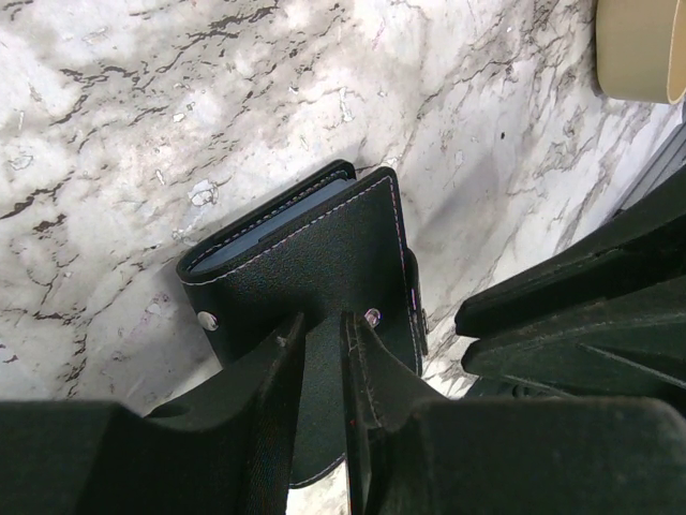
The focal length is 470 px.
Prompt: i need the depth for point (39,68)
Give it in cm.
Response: 9.6 centimetres

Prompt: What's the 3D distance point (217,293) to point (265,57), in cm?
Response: 6.8 centimetres

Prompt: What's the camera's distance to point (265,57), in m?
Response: 0.131 metres

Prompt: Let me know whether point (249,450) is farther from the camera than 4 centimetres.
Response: Yes

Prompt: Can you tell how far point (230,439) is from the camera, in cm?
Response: 5.5 centimetres

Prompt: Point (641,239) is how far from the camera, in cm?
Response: 14.6 centimetres

